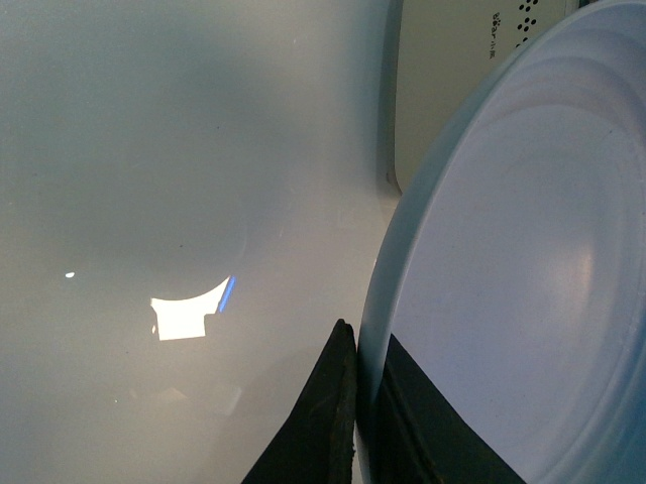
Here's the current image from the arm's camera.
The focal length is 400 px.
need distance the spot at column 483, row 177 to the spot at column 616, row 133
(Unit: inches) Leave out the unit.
3
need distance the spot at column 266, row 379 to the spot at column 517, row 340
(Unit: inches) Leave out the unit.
9
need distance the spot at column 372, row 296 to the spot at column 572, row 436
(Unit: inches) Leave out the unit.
6
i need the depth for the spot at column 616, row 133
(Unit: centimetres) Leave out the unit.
15
